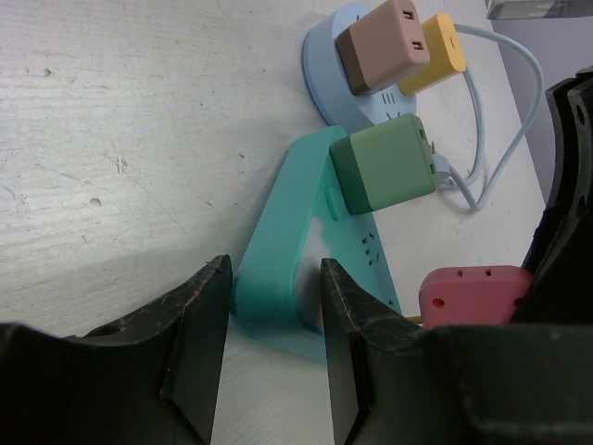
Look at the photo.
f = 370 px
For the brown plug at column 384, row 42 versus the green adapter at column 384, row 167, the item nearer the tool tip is the green adapter.
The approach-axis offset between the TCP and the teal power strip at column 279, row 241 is 9 millimeters.
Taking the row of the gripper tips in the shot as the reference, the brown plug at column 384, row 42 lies above it.
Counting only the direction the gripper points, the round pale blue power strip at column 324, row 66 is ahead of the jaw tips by 149 millimeters.
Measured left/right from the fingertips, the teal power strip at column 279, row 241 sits 1 millimeter to the right.
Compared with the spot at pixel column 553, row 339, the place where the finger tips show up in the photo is higher.
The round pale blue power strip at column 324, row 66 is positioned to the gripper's right.
